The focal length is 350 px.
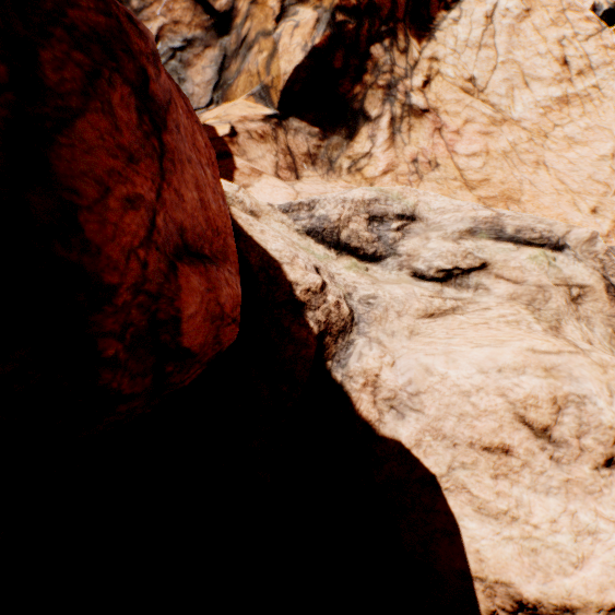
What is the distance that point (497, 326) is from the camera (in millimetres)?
4724

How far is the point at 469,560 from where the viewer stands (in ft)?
12.6

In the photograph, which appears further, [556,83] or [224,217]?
[556,83]

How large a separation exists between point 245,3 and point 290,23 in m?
2.13

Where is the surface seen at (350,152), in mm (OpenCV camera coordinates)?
(1572, -5706, 12629)

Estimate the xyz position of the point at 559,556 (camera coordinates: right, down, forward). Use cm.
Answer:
(252, 248, 347)

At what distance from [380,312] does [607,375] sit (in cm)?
285

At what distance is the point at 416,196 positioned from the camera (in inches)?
261

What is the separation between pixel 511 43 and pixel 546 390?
1691cm

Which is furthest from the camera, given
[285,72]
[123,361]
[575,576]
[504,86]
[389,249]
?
[504,86]

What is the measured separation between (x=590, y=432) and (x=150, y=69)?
5.24 m

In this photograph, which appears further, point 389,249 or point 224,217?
point 389,249

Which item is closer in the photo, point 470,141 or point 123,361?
point 123,361

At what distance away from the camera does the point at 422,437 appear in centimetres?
441

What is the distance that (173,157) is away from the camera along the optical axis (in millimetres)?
2718

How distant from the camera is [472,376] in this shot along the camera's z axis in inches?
168

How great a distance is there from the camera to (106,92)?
214 cm

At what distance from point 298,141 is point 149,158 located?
34.2 ft

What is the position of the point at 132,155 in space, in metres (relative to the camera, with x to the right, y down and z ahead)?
(-1.10, -0.96, 2.22)

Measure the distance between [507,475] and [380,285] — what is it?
10.3 ft

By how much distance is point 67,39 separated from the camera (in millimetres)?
2027

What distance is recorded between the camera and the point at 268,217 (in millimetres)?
6289

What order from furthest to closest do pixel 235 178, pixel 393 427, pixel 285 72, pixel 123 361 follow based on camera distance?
1. pixel 285 72
2. pixel 235 178
3. pixel 393 427
4. pixel 123 361
